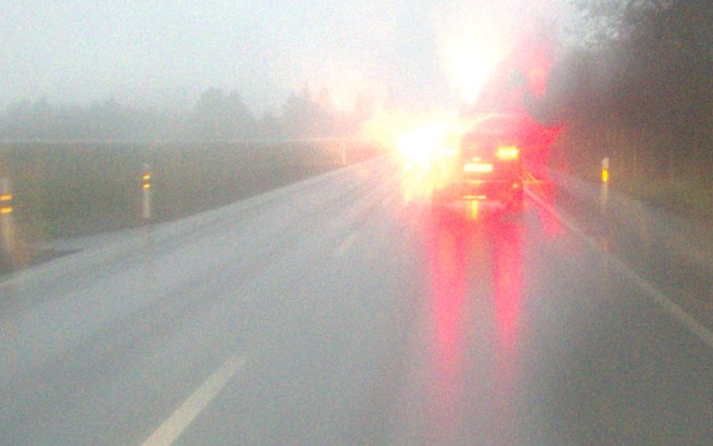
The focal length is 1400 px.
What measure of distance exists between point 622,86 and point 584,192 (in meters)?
33.4

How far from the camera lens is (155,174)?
27.5 meters

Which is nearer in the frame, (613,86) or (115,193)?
(115,193)

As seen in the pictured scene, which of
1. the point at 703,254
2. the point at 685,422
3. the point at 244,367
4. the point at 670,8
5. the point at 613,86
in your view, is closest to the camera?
the point at 685,422

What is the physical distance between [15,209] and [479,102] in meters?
9.44

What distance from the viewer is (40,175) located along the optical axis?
1917cm

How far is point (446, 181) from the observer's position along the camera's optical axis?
2548cm

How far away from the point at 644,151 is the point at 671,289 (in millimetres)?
13565

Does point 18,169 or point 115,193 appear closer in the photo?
point 18,169

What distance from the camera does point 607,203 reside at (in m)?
26.7

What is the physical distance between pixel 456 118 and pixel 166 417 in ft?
60.3

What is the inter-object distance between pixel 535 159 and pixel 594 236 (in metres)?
2.33

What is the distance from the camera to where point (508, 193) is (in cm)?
2539

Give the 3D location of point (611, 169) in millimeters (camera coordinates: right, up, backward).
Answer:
(4907, 966, -26665)

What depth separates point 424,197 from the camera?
2545 cm

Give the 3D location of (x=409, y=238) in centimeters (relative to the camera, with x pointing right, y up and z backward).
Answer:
(97, -28, -2549)

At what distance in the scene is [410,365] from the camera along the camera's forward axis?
9.36 m

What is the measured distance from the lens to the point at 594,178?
1052 inches

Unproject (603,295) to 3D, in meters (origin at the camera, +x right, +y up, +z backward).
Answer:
(4.72, -1.33, -26.69)

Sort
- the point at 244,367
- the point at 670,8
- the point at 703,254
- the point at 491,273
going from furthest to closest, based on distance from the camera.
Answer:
1. the point at 670,8
2. the point at 491,273
3. the point at 703,254
4. the point at 244,367

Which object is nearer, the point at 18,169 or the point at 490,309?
the point at 18,169

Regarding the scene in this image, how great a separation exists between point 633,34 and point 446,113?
10143mm

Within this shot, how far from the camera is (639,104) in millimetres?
58939
